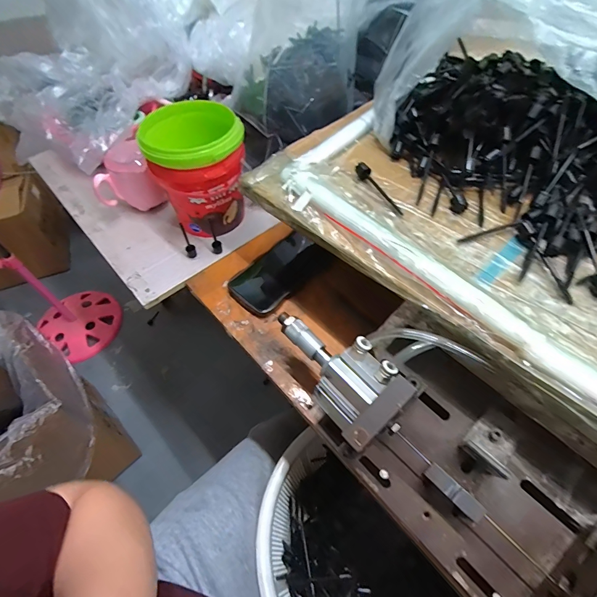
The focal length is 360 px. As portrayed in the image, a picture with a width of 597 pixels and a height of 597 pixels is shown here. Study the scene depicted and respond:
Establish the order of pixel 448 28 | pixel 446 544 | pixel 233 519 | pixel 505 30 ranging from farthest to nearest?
1. pixel 233 519
2. pixel 505 30
3. pixel 448 28
4. pixel 446 544

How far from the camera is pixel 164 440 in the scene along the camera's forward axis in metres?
1.110

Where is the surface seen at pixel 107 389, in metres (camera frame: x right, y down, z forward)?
(-0.637, 0.304, 1.187)

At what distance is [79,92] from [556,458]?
773mm

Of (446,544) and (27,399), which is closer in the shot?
(446,544)

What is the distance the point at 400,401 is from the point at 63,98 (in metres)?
0.663

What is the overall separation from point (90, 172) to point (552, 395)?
2.144 ft

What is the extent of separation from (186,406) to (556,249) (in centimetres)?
111.6

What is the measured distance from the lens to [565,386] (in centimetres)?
25.8

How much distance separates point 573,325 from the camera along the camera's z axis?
29.3cm

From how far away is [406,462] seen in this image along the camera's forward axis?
0.333 metres

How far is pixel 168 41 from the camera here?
0.601m

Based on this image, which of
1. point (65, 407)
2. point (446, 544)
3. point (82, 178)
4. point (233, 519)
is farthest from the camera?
point (65, 407)

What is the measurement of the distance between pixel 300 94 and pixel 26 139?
534 mm

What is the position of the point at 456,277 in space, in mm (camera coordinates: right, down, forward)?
(135, -18, 304)

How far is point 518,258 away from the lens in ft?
1.102

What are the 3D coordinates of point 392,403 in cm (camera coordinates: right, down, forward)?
(7.7, 8.6, 29.2)

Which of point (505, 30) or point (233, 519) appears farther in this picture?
point (233, 519)

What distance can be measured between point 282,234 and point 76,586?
0.441 metres

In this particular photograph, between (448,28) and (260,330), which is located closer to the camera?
(448,28)

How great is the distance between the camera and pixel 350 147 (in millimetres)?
442

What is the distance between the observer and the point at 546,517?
0.960 ft

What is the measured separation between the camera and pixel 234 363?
1.200 m
